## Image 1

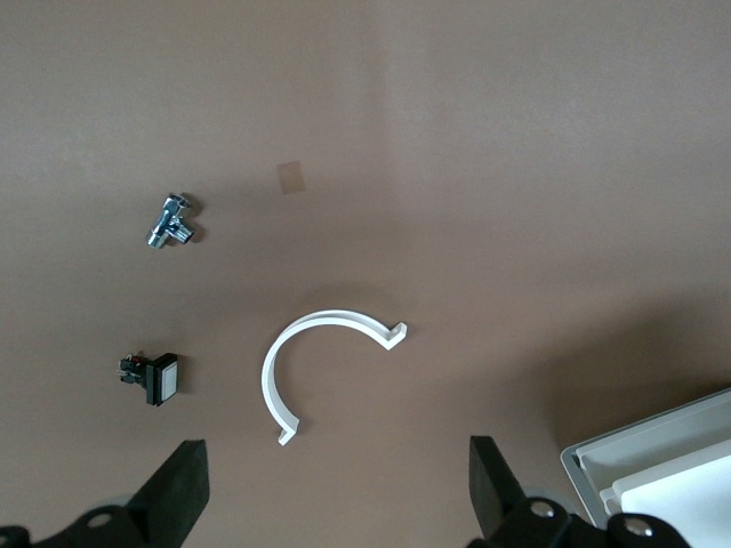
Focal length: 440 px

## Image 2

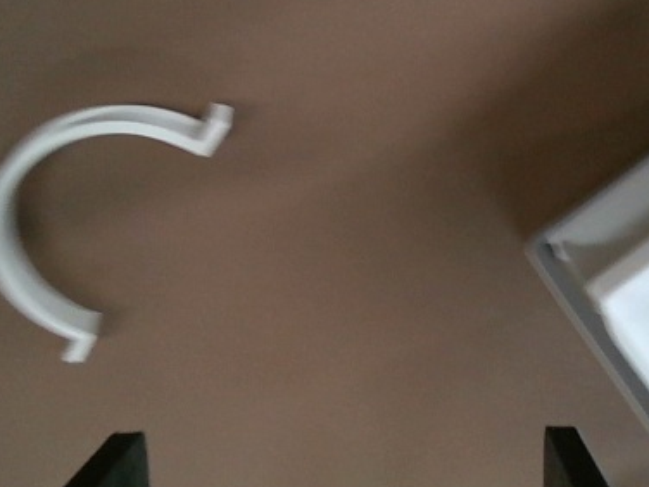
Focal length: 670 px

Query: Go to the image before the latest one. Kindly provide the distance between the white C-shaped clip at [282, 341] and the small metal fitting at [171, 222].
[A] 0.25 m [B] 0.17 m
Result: [B]
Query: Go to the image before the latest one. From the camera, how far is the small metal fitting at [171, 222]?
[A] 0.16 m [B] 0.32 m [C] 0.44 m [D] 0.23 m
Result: [C]
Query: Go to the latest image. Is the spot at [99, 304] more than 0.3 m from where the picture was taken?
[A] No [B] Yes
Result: [B]
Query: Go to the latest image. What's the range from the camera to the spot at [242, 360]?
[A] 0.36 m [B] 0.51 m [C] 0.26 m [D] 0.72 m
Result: [B]
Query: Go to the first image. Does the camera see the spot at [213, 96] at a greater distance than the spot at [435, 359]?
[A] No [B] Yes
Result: [A]
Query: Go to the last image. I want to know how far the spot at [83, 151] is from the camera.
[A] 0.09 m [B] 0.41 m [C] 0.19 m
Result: [B]
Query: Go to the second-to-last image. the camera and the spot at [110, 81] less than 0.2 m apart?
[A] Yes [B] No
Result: [B]
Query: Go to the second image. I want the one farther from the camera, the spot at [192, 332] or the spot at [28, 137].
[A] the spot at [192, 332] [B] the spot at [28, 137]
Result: [A]
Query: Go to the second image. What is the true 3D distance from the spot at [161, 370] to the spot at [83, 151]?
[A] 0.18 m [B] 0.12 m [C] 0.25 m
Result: [A]
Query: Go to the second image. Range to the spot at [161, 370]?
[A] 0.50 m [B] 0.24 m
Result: [A]
